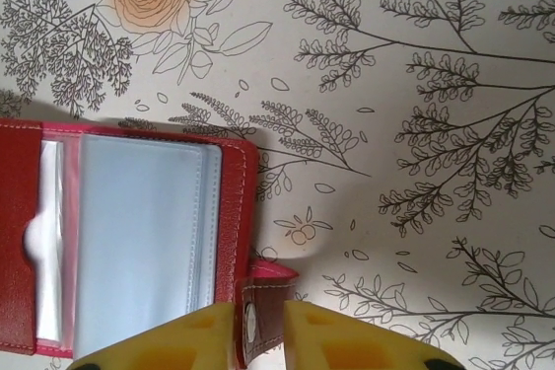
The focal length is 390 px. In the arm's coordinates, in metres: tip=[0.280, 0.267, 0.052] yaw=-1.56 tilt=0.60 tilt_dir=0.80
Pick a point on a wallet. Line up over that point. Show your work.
Wallet: at (98, 232)
Spot straight below the gripper: (286, 295)
Offset right in the image ≈ -0.084 m
Offset up in the image ≈ 0.011 m
Image right, in the arm's axes = (cos(yaw), sin(yaw)) = (cos(-1.56), sin(-1.56)) = (0.011, -1.000)
Image up, in the arm's axes = (-sin(yaw), cos(yaw)) = (1.000, 0.011)
Move = offset right * image right + offset up * image up = -0.084 * (0.011, -1.000) + 0.011 * (1.000, 0.011) = (0.010, 0.084) m
Target = tip + move = (0.280, 0.267) + (0.010, 0.084) = (0.290, 0.351) m
Length of the move = sqrt(0.010^2 + 0.084^2) = 0.085 m
Lined up to begin with (within 0.02 m)? 0.085 >= 0.02, so no
